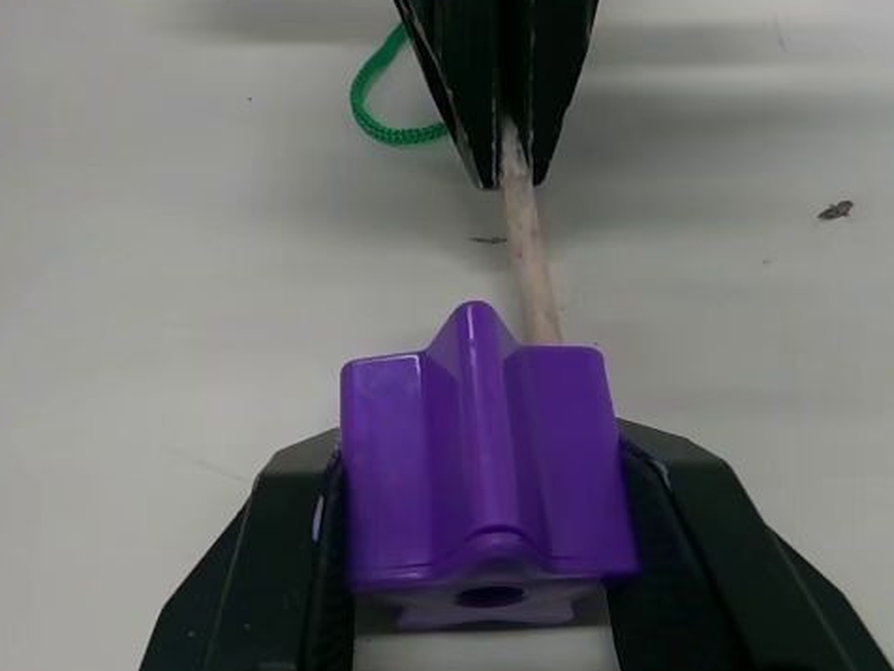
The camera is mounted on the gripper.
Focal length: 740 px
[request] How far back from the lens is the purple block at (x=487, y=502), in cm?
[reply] 6.8 cm.
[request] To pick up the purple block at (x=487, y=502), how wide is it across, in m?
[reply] 0.029 m.
